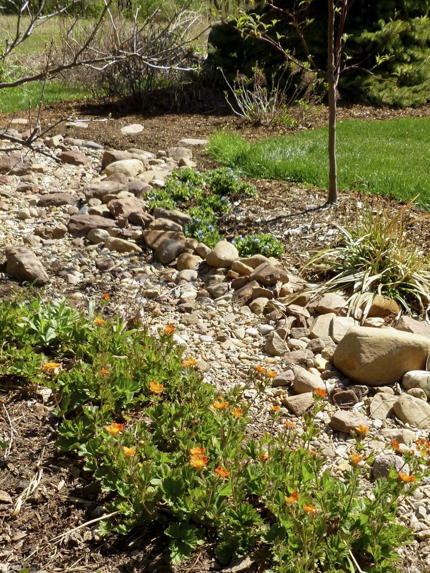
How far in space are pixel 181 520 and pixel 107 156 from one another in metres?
5.28

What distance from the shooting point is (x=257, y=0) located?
5.39m

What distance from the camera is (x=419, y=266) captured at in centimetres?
398

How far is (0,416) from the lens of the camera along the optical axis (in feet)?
8.61

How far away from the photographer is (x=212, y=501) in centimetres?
208

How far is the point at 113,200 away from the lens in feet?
17.9

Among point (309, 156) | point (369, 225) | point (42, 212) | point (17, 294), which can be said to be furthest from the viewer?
point (309, 156)

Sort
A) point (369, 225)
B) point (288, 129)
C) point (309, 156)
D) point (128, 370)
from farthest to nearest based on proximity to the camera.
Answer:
point (288, 129) > point (309, 156) > point (369, 225) > point (128, 370)

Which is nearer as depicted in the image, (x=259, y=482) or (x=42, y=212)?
(x=259, y=482)

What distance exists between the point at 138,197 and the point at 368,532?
444 centimetres

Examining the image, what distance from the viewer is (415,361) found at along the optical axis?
3.19 m

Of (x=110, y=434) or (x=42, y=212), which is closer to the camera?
(x=110, y=434)

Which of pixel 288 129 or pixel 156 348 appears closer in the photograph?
pixel 156 348

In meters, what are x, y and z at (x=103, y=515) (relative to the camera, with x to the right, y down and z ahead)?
(-0.45, 0.93, 2.18)

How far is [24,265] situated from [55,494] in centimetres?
212

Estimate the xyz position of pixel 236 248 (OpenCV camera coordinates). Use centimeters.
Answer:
(19, -33, 463)

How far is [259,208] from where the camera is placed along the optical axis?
5391 millimetres

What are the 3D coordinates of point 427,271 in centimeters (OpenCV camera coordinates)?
(161, -12, 407)

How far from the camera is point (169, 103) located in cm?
975

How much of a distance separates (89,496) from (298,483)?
90 centimetres

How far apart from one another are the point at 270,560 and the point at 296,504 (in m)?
0.22

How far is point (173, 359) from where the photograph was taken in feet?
9.29

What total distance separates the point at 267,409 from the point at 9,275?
2.29 meters
